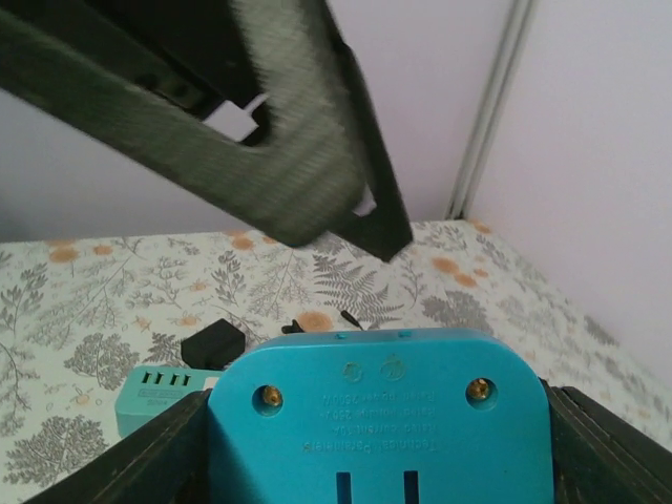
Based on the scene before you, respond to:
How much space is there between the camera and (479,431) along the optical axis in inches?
3.06

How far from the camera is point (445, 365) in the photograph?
0.262 feet

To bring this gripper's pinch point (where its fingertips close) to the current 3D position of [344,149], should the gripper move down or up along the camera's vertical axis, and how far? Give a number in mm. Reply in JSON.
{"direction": "up", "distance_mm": 49}

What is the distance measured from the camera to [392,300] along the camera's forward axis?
0.563 metres

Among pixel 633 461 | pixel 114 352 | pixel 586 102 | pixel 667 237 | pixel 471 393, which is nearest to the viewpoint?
pixel 633 461

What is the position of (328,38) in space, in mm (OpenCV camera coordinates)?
(-1, -30, 65)

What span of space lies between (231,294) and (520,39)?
56.2 cm

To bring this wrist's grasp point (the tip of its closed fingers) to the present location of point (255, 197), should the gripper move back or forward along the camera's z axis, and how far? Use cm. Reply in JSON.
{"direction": "back", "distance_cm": 2.8}

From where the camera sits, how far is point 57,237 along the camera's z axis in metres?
0.624

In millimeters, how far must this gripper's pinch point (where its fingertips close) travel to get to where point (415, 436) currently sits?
16

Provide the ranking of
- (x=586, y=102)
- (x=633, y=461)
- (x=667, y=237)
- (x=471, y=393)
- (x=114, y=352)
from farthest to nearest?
(x=586, y=102), (x=667, y=237), (x=114, y=352), (x=471, y=393), (x=633, y=461)

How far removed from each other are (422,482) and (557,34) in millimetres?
692

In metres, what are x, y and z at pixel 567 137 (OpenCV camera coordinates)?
(0.323, -0.160, 0.601)

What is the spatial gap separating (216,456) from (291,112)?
62 mm

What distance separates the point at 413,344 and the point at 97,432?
374mm

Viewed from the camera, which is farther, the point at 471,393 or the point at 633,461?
the point at 471,393

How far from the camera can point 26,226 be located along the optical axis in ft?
1.982

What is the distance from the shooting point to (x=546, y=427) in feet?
0.250

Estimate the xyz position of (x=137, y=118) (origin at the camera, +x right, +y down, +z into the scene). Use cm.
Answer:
(-2.8, -1.9, 6.6)

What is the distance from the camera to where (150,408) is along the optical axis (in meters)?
0.358

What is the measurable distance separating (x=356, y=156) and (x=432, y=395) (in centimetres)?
4.4

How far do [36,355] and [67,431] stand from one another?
0.094 metres

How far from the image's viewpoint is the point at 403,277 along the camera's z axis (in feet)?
1.994

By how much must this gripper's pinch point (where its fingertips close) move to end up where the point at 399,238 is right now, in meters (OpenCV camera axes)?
(0.013, -0.039, 0.064)

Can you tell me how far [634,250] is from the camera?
20.53 inches

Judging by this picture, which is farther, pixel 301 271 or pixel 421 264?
pixel 421 264

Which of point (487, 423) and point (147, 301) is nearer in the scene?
point (487, 423)
